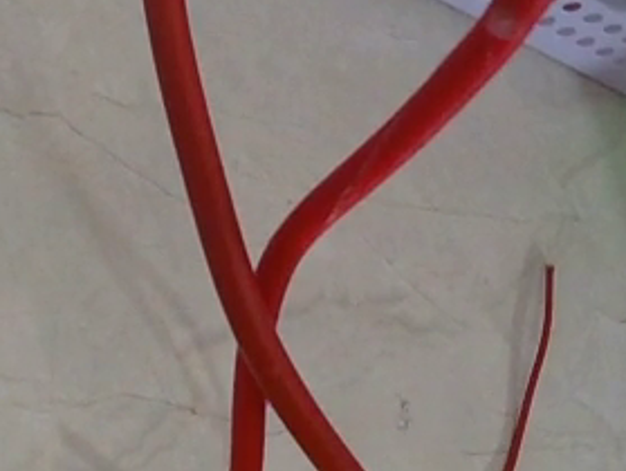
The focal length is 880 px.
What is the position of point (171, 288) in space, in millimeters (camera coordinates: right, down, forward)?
(-46, 17, 283)

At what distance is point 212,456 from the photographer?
274 millimetres

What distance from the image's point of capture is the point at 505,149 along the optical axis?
416mm

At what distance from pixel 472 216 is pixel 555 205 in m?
0.060

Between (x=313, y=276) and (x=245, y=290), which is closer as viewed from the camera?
(x=245, y=290)

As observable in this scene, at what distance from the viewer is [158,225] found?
0.287 meters

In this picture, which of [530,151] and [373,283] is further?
[530,151]

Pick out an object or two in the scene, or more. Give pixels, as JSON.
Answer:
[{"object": "red cable", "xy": [198, 196]}]

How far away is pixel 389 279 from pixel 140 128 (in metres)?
0.114

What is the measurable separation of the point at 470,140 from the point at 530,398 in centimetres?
11.5

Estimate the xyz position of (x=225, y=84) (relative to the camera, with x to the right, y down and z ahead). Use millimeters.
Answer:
(-33, -56, 323)

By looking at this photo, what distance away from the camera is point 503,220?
399 millimetres

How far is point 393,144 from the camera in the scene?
0.234 ft

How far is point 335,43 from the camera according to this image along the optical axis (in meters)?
0.366

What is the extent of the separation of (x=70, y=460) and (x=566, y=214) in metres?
0.275

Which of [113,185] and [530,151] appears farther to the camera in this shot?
[530,151]

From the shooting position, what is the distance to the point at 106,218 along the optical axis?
27.5cm

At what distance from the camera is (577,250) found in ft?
1.401
